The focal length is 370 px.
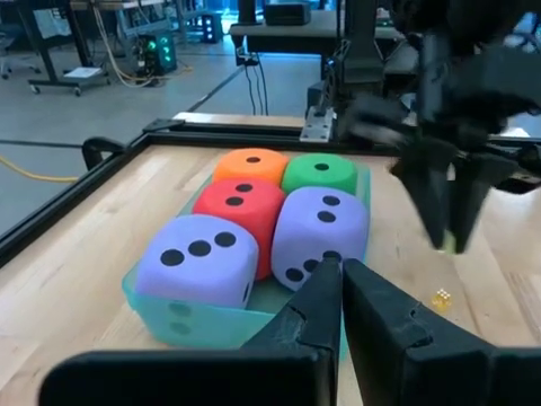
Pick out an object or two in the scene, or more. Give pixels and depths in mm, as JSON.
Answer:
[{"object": "teal tray", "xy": [201, 327], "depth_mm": 274}]

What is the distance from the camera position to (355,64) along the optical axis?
55.7 cm

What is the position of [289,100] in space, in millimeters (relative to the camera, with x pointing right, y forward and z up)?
(169, 3189, 888)

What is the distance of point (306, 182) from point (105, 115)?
3.548m

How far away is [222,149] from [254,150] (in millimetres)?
227

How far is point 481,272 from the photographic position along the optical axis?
0.366 m

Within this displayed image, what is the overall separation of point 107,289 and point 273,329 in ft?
1.187

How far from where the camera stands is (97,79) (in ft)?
14.651

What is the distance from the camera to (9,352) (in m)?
0.324

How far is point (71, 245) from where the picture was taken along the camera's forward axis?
0.447m

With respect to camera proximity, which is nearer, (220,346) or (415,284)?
(220,346)

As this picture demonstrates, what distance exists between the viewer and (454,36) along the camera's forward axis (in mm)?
275

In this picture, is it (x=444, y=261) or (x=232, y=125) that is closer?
(x=444, y=261)

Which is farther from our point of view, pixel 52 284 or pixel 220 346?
pixel 52 284

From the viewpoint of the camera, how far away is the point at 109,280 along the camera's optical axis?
39.2 centimetres

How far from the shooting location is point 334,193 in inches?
13.86

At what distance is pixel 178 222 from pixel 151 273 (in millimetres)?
54

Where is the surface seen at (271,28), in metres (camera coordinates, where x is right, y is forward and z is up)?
(0.004, 1.004, 0.476)
